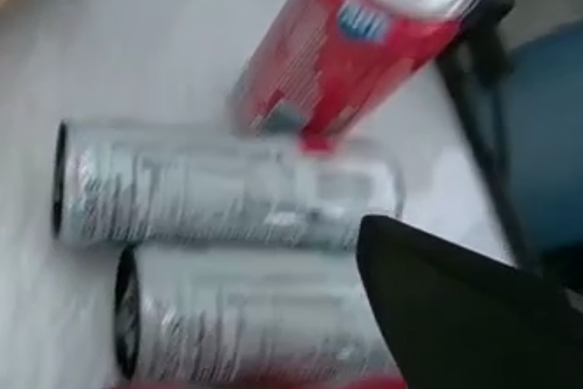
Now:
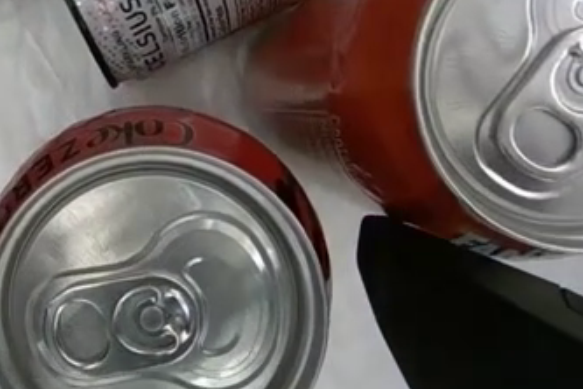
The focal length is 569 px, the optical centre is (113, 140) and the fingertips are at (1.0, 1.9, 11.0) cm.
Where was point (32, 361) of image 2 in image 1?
out of view
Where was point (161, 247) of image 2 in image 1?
out of view
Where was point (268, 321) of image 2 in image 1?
out of view
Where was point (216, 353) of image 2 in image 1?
out of view
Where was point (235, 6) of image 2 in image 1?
[239, 366]
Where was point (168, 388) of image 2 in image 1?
out of view
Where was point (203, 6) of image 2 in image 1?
[220, 355]
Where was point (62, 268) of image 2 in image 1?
out of view
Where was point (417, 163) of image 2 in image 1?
out of view
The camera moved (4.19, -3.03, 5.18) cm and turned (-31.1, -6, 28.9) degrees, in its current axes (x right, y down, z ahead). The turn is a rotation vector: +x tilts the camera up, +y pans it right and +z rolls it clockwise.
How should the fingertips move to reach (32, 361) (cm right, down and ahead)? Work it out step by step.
Match in image 1: out of view, so can't triangulate
Depth by eye: about 9.1 cm
Right of the camera = (x - centre x) * depth / focal length = (32 - 113) * 9.1 / 569 = -1.3 cm
Down from the camera = (y - centre y) * depth / focal length = (361 - 140) * 9.1 / 569 = 3.5 cm
Offset = (right, down, depth) - fingertips = (-1.3, 3.5, 9.1) - (1.0, 1.9, 11.0) = (-2.3, 1.6, -1.9) cm
Between the fingers? maybe
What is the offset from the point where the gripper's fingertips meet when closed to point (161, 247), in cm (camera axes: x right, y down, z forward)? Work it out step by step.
Match in image 1: out of view, so can't triangulate
Depth by eye: about 9.0 cm
Right of the camera = (x - centre x) * depth / focal length = (161 - 113) * 9.0 / 569 = 0.8 cm
Down from the camera = (y - centre y) * depth / focal length = (247 - 140) * 9.0 / 569 = 1.7 cm
Offset = (right, down, depth) - fingertips = (0.8, 1.7, 9.0) - (1.0, 1.9, 11.0) = (-0.2, -0.2, -2.0) cm
Between the fingers? yes
